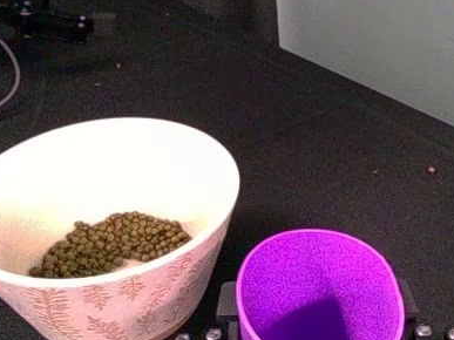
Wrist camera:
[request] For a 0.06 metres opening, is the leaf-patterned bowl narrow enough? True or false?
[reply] False.
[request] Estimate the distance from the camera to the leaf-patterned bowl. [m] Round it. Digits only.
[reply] 0.28
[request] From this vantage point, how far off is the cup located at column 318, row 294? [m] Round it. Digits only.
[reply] 0.16
